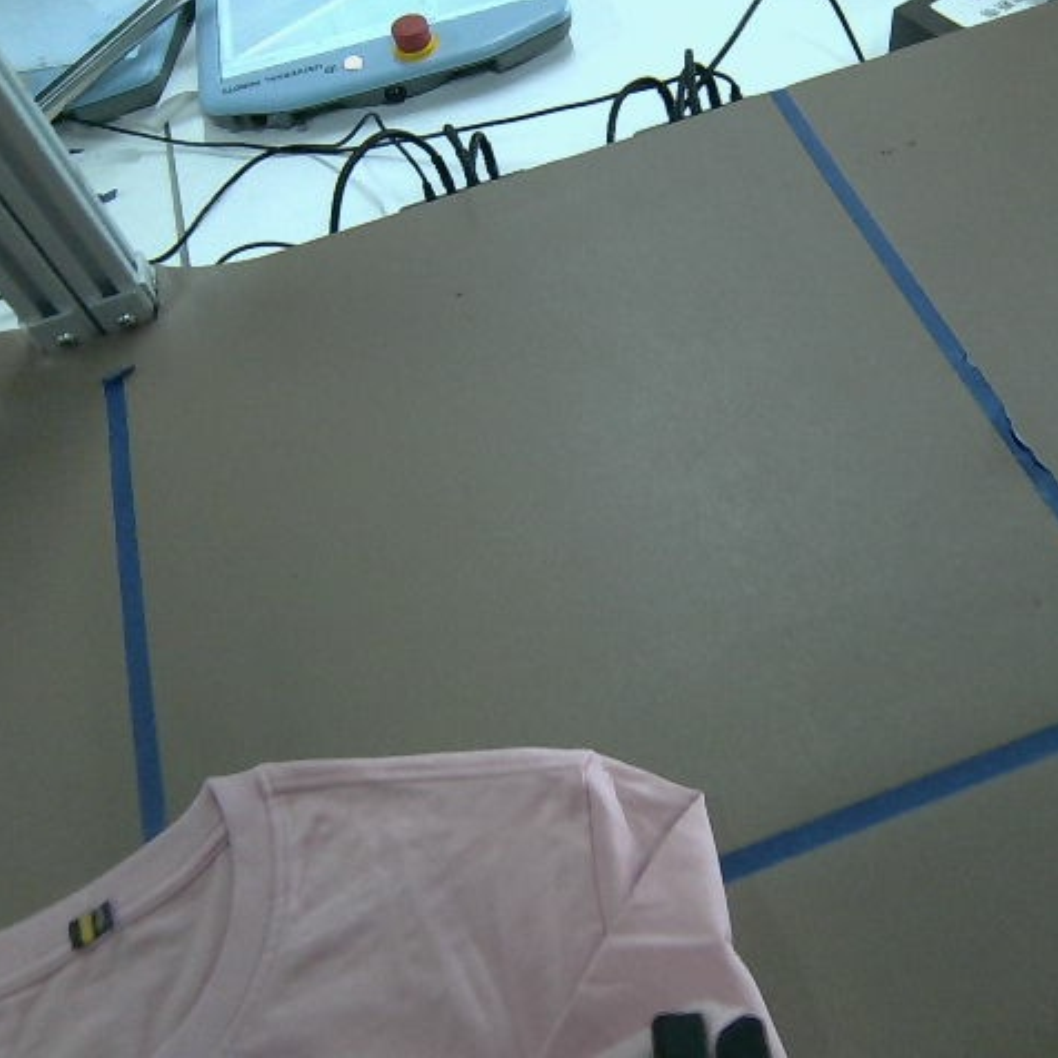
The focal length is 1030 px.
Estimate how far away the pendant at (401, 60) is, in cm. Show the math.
Actual span ≈ 26.9 cm
Opposite edges: (196, 60), (530, 60)
Apparent span = 530 - 196 = 334 px
Distance = focal length × actual span / apparent span = 1030 × 26.9 / 334 = 83.0 cm
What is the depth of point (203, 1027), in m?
0.36
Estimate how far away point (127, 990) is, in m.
0.37
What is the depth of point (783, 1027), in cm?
34.5
